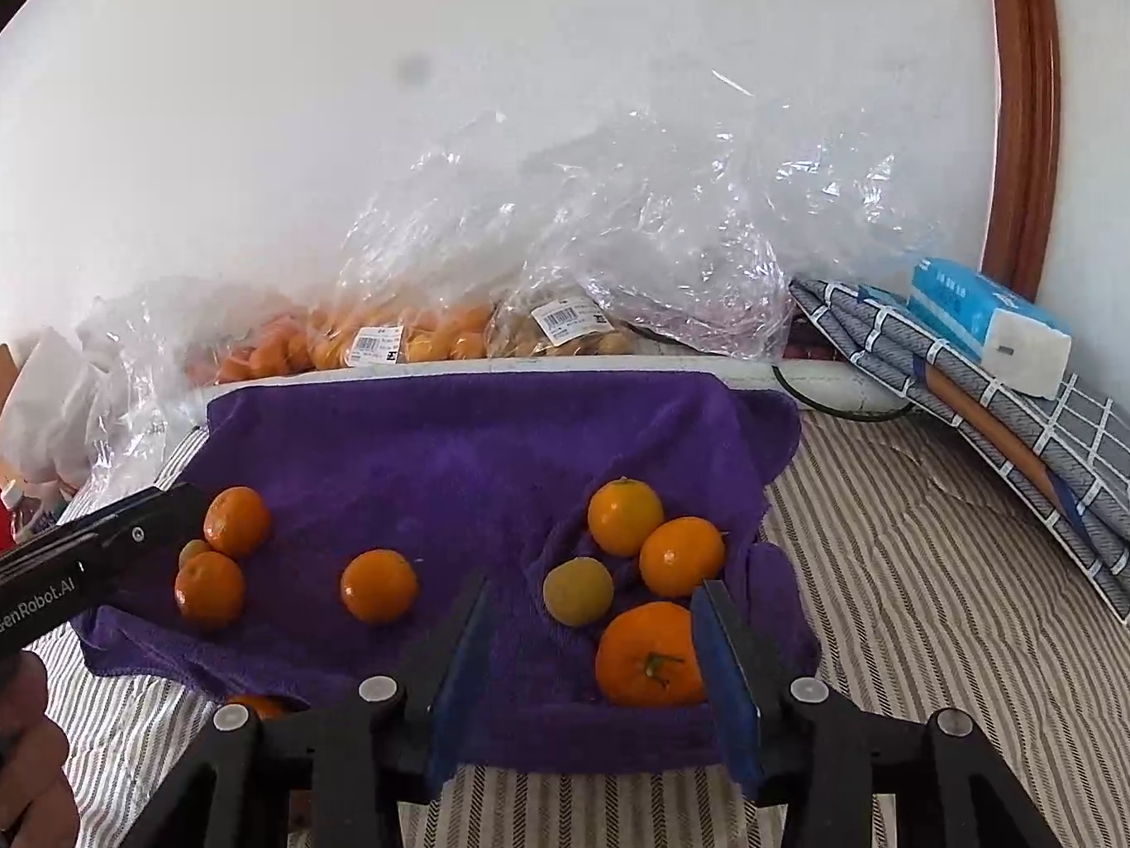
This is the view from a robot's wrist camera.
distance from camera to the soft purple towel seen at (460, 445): 292 millimetres.
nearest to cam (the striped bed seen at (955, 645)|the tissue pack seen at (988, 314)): The striped bed.
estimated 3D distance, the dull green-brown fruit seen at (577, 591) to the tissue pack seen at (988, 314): 320 millimetres.
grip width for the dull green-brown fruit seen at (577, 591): 28 millimetres.
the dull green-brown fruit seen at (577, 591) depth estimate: 188 millimetres.
